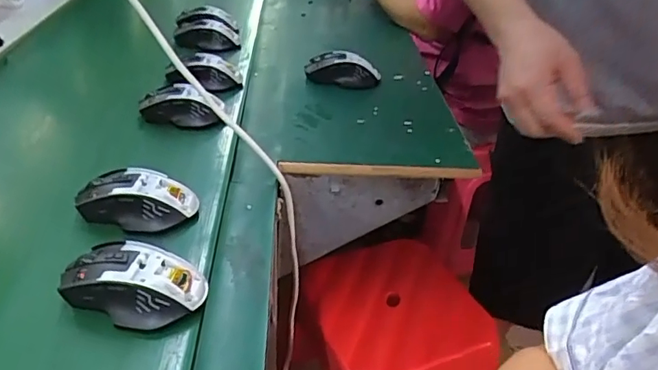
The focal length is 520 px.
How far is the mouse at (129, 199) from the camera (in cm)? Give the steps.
Opposite edges: (81, 189), (197, 212)
Physical size ~ 11.7 cm
Apparent size = sqrt((197 - 81)**2 + (212 - 189)**2) = 118 px
Depth = focal length * physical size / apparent size = 520 * 11.7 / 118 = 51.6 cm
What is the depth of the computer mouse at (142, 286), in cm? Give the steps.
Opposite edges: (77, 257), (196, 310)
Physical size ~ 10.5 cm
Apparent size = sqrt((196 - 77)**2 + (310 - 257)**2) = 130 px
Depth = focal length * physical size / apparent size = 520 * 10.5 / 130 = 42.0 cm
